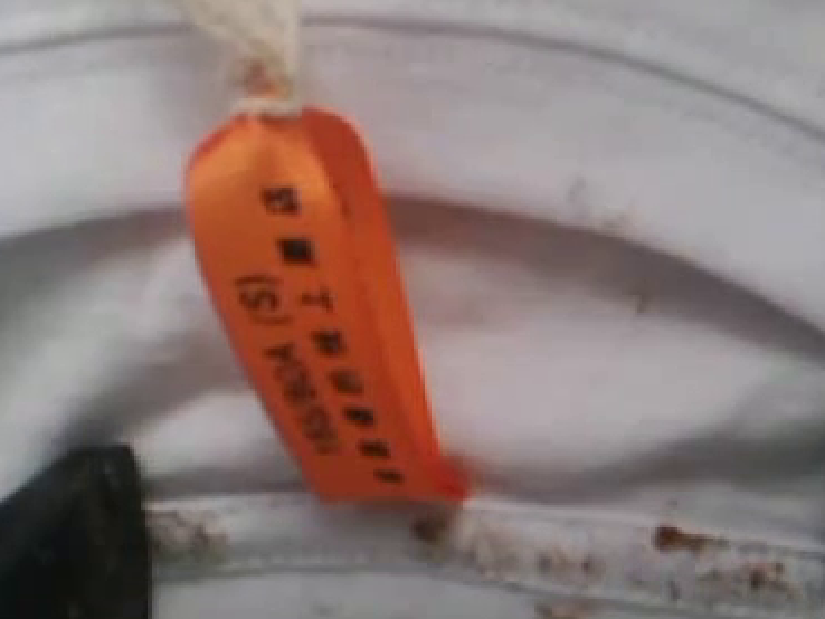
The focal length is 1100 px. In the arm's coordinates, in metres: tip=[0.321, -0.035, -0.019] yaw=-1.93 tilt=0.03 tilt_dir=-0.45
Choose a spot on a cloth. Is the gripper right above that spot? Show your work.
Cloth: pixel (761, 65)
Spot straight below the gripper: (490, 510)
Gap right in the picture ≈ 0.026 m
Gap up in the picture ≈ 0.049 m
Picture right, in the arm's axes = (cos(yaw), sin(yaw)) = (cos(-1.93), sin(-1.93)) = (-0.352, -0.936)
Picture up, in the arm's axes = (-sin(yaw), cos(yaw)) = (0.936, -0.352)
Move = gap right × picture right + gap up × picture up = 0.026 × (-0.352, -0.936) + 0.049 × (0.936, -0.352) = (0.037, -0.042) m
New position = tip + move = (0.321, -0.035) + (0.037, -0.042) = (0.358, -0.077) m
Distance to move = √(0.037² + (-0.042)²) = 0.056 m
Lined up (within 0.02 m)? 0.056 ≥ 0.02, so no
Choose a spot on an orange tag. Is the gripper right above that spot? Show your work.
Orange tag: pixel (294, 249)
Spot straight below the gripper: (490, 510)
Gap right in the picture ≈ -0.018 m
Gap up in the picture ≈ 0.036 m
Picture right, in the arm's axes = (cos(yaw), sin(yaw)) = (cos(-1.93), sin(-1.93)) = (-0.352, -0.936)
Picture up, in the arm's axes = (-sin(yaw), cos(yaw)) = (0.936, -0.352)
Move = gap right × picture right + gap up × picture up = -0.018 × (-0.352, -0.936) + 0.036 × (0.936, -0.352) = (0.040, 0.004) m
New position = tip + move = (0.321, -0.035) + (0.040, 0.004) = (0.361, -0.031) m
Distance to move = √(0.040² + 0.004²) = 0.040 m
Lined up (within 0.02 m)? 0.040 ≥ 0.02, so no
